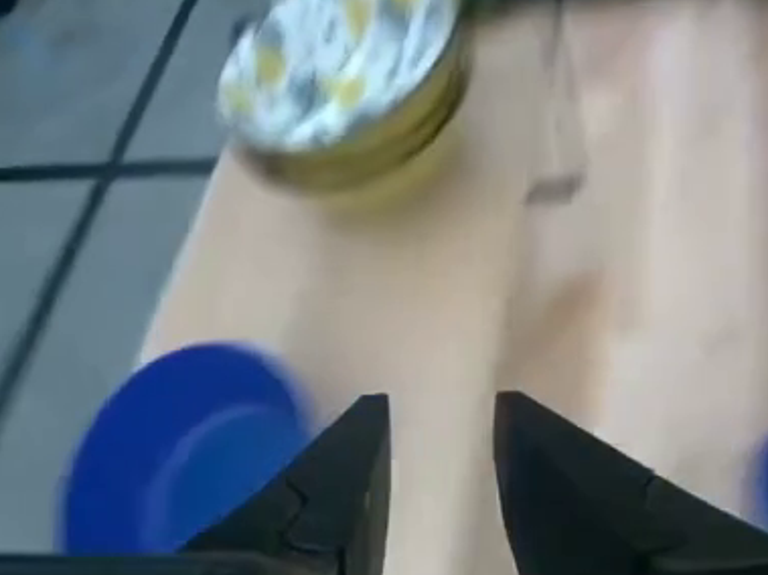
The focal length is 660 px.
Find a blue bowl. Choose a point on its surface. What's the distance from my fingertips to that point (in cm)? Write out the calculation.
Where the fingertips would meet: pixel (448, 427), depth ≈ 11.0 cm
Blue bowl: pixel (201, 430), depth ≈ 33.0 cm
Forward = object depth - fingertip depth = 33.0 - 11.0 = 22.0 cm
Right of the fingertips ≈ -10.3 cm
Down from the fingertips ≈ 4.0 cm
Total distance = √(forward² + right² + down²) = √(22.0² + (-10.3)² + 4.0²) = 24.6 cm
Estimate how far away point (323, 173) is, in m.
0.293
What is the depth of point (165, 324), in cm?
38.2
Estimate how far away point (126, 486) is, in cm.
31.3
